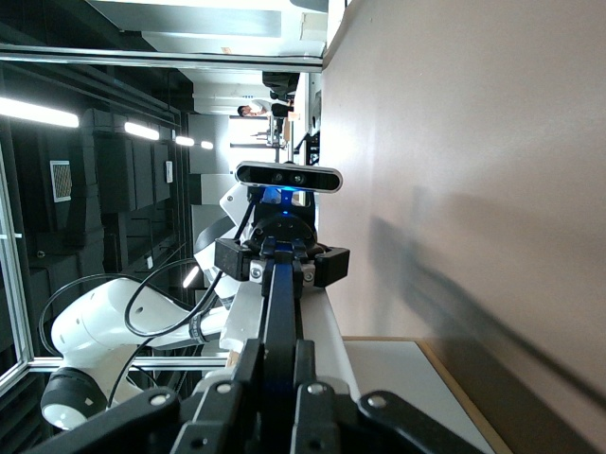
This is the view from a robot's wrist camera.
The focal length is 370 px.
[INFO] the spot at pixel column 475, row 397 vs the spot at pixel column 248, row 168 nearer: spot at pixel column 475, row 397
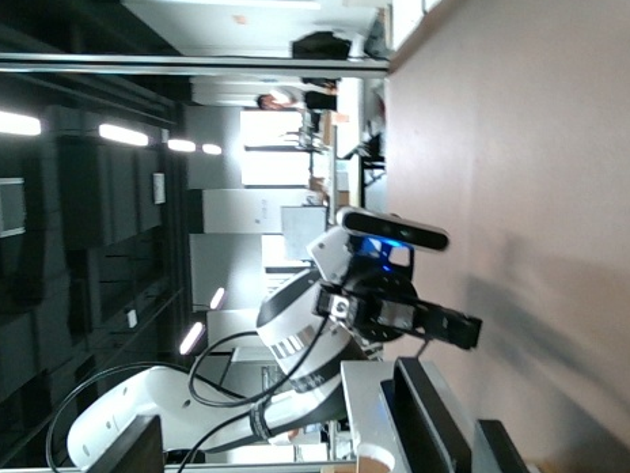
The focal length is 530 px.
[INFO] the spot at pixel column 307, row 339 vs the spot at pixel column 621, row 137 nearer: spot at pixel column 621, row 137
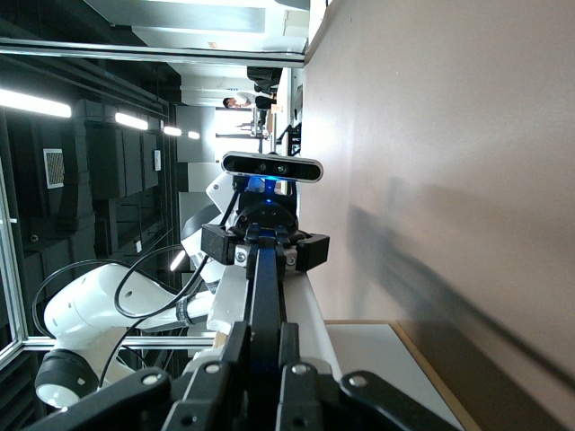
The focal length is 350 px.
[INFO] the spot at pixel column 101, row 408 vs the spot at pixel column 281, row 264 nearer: spot at pixel column 101, row 408
